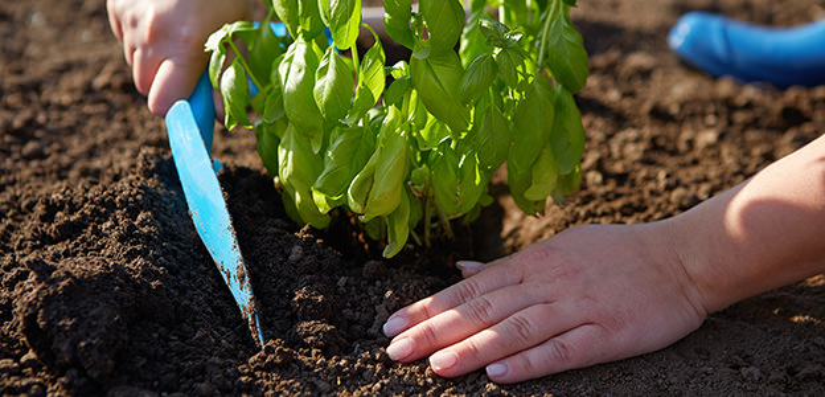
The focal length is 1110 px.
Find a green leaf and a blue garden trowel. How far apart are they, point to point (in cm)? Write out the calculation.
Green leaf: at (389, 167), depth ~ 60.7 cm
Blue garden trowel: at (210, 195), depth ~ 65.3 cm
Offset in the image plane ~ 10.7 cm
Depth offset = 65.3 - 60.7 = 4.6 cm
Total distance = sqrt(offset in the image plane**2 + depth offset**2) = sqrt(10.7**2 + 4.6**2) = 11.6 cm
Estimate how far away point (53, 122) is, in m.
0.90
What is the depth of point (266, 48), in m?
0.66
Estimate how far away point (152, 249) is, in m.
0.65
